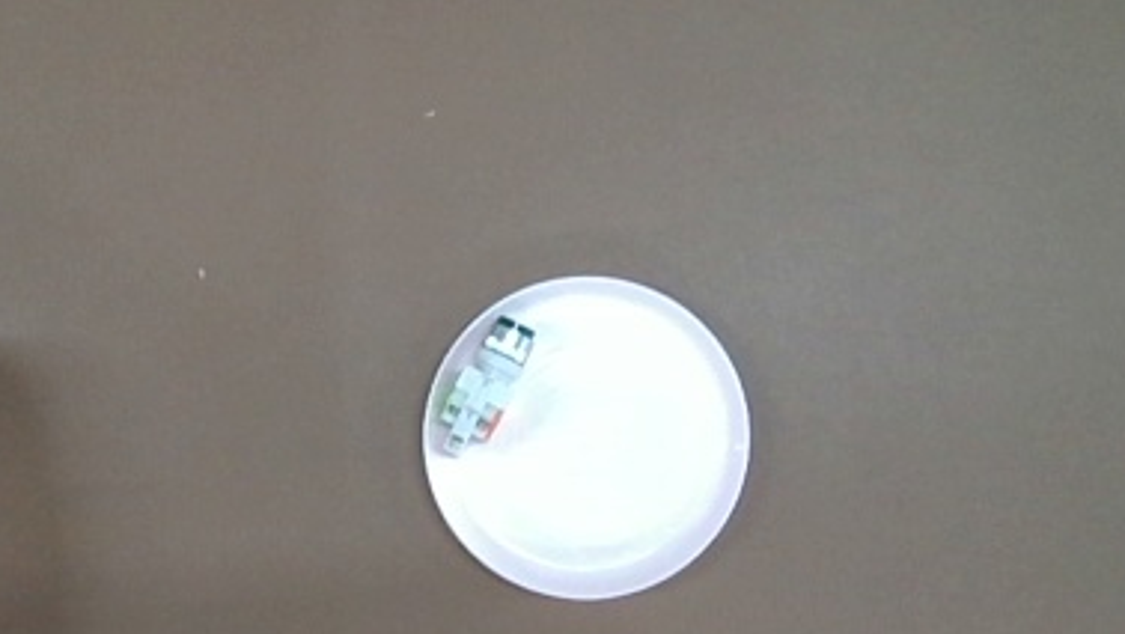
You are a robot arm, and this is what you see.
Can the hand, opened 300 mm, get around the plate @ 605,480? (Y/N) Y
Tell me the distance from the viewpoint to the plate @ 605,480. 671 mm from the camera.
